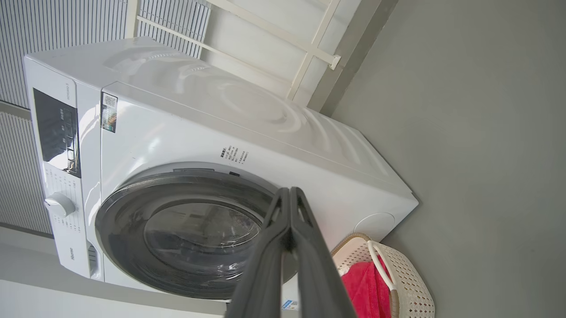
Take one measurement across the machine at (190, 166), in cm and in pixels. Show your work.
True size ≈ 92.7 cm
Edge pixels: (44, 189), (367, 140)
Size in pixels = √((367 − 44)² + (189 − 140)²) = 327 px
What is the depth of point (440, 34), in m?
0.648
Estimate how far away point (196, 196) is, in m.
0.434
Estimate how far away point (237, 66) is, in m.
1.255
